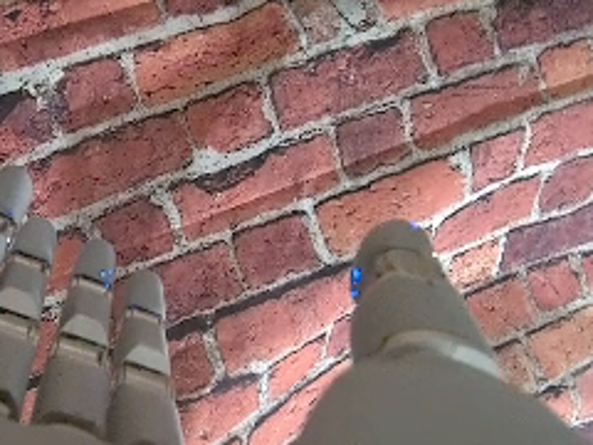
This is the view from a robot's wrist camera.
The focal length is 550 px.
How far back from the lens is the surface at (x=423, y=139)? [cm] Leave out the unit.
71.6
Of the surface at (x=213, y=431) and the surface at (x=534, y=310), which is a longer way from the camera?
surface at (x=534, y=310)
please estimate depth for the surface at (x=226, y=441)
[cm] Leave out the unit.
58.3
